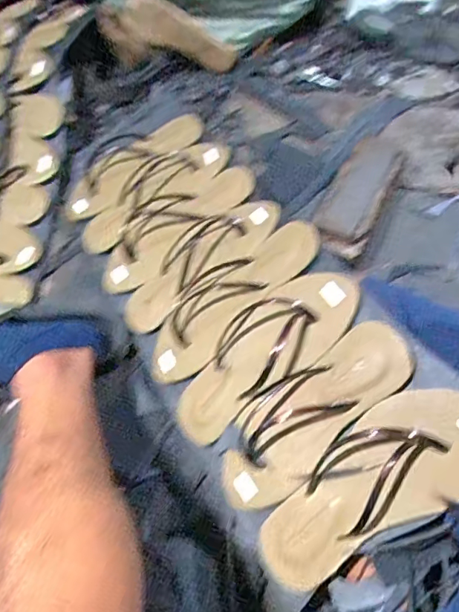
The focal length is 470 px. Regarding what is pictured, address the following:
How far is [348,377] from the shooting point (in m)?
0.456

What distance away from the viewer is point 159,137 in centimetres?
73.1

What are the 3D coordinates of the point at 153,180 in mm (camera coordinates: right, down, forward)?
(-111, -182, 689)

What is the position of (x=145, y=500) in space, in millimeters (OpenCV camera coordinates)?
(-96, 221, 536)

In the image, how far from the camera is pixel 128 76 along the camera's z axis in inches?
33.42

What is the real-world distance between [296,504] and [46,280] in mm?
477

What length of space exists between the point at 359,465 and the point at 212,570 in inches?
7.83

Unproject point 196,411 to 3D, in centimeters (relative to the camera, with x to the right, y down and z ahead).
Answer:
(-3.7, 11.9, 53.1)

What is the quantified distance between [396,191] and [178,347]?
420mm

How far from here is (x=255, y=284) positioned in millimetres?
537

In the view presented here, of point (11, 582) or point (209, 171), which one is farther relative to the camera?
point (209, 171)

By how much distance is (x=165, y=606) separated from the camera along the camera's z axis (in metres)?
0.484

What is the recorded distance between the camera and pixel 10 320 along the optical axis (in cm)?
57.0

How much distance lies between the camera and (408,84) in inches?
35.36

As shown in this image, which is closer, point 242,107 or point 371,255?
point 371,255

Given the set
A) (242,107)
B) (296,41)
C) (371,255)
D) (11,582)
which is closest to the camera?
(11,582)

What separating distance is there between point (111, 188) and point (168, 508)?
0.457 m

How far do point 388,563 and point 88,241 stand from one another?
1.864 ft

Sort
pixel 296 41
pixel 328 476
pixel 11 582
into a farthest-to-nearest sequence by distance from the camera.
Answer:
pixel 296 41, pixel 328 476, pixel 11 582

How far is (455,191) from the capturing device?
29.22 inches

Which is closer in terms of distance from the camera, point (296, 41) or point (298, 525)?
point (298, 525)

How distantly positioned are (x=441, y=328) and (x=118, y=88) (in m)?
0.688

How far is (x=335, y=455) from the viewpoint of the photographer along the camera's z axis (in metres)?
0.450
